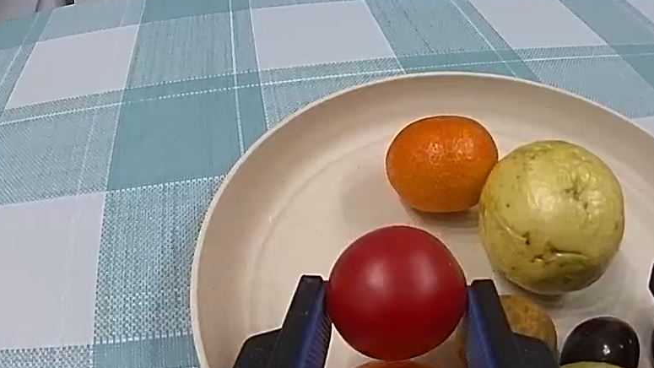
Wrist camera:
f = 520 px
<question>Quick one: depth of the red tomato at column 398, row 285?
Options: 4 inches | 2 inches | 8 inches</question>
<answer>4 inches</answer>
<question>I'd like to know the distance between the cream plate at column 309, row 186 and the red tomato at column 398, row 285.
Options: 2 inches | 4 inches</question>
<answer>4 inches</answer>
